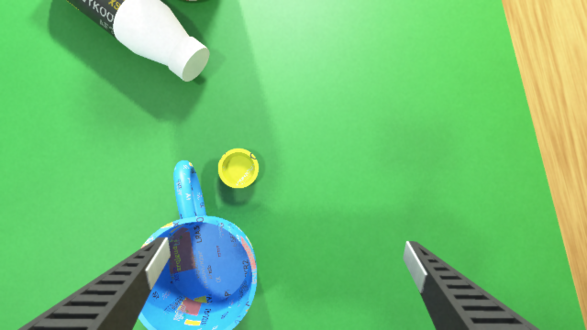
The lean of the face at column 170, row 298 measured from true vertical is 7°.
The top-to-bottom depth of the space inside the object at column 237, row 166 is 1.0 cm.
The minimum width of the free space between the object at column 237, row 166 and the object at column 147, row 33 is 6.2 cm.
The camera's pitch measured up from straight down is 9°.
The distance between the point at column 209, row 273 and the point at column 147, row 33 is 17.7 cm.
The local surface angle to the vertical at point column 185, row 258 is 90°.
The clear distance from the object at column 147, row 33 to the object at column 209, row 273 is 6.4 cm.
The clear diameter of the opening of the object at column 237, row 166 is 2.5 cm.
